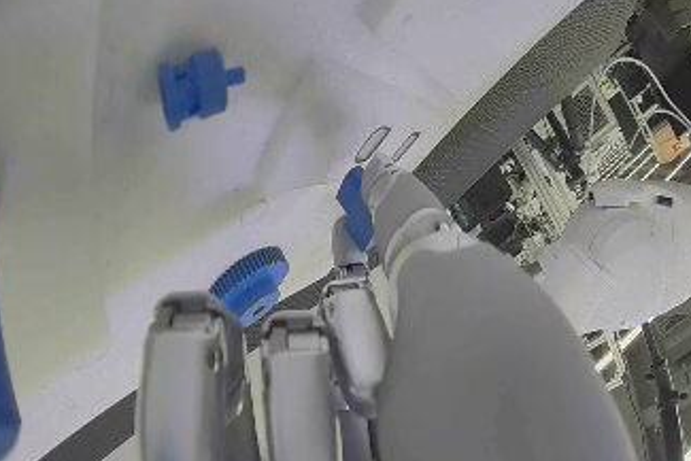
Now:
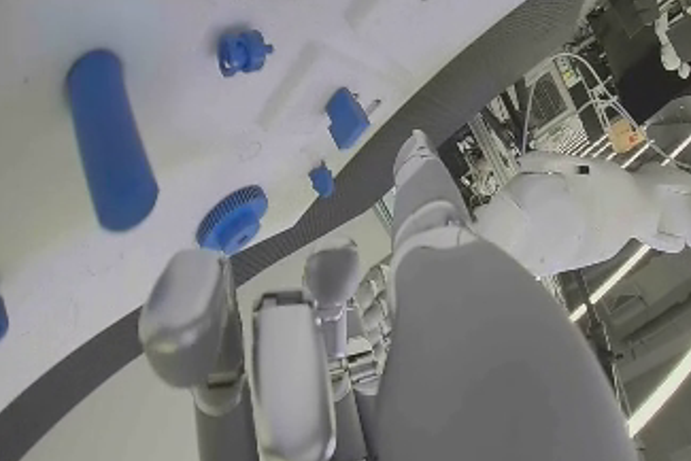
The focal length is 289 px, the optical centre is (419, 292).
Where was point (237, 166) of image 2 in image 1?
[240, 230]
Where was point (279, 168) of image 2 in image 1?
[297, 225]
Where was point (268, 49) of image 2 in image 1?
[235, 77]
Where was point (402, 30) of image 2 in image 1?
[445, 35]
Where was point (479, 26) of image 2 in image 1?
[537, 31]
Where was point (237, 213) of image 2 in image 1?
[251, 280]
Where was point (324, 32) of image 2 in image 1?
[329, 40]
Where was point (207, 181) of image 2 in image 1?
[200, 253]
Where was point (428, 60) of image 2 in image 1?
[477, 77]
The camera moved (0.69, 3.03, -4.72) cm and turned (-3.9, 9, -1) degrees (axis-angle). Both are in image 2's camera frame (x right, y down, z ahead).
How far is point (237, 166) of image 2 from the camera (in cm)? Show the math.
Same point in image 1: (240, 230)
Lens distortion: too large to triangulate
Depth ≈ 16.0 cm
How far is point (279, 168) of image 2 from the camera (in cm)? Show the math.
Same point in image 1: (297, 225)
Lens distortion: too large to triangulate
Depth ≈ 20.8 cm
